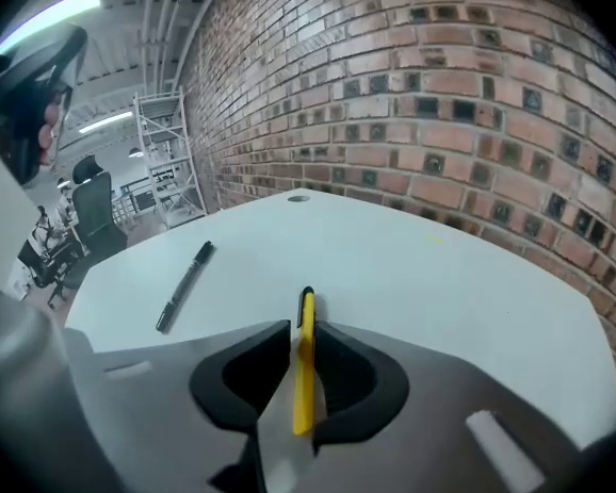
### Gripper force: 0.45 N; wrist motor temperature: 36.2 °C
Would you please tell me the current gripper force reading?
0.45 N

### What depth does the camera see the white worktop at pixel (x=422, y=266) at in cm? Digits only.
17

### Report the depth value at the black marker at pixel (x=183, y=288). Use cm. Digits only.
14

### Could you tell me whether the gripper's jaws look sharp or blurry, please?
Somewhat blurry.

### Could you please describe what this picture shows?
A wide-angle view from a gripper holding a thin yellow object over a white table with a black marker on it, beside a brick wall in a workspace.

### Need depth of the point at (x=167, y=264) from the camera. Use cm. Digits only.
18

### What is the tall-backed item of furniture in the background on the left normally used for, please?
Sitting on.

